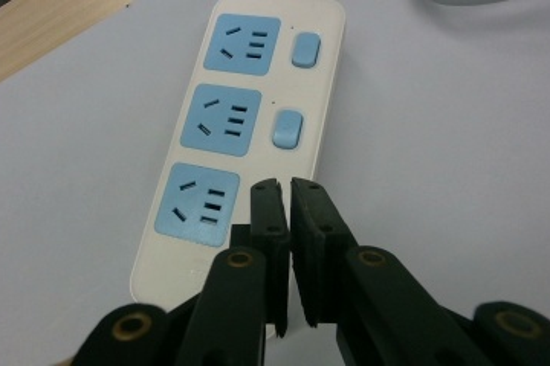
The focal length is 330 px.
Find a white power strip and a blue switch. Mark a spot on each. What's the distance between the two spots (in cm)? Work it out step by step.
White power strip: at (248, 134), depth: about 15.4 cm
Blue switch: at (287, 118), depth: about 15.2 cm
Gap in the image plane: about 2.0 cm
Depth gap = 15.4 - 15.2 = 0.2 cm
Straight-line distance = sqrt(gap in the image plane^2 + depth gap^2) = sqrt(2.0^2 + 0.2^2) = 2.0 cm
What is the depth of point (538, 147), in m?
0.160
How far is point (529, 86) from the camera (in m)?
0.168
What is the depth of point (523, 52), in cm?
17.3
